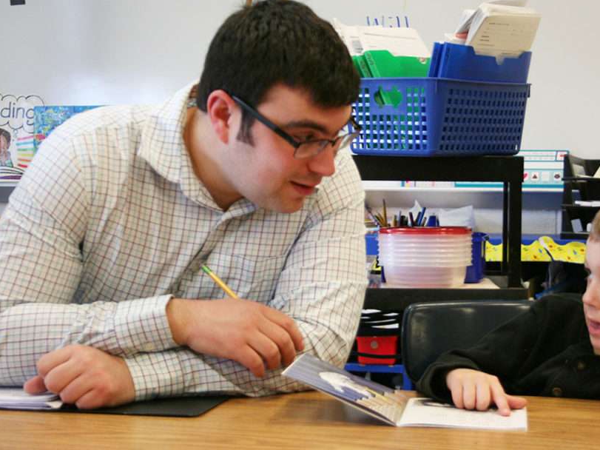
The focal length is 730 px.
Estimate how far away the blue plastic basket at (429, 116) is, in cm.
159.6
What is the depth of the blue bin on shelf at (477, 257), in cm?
177.9
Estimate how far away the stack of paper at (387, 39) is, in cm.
162.9
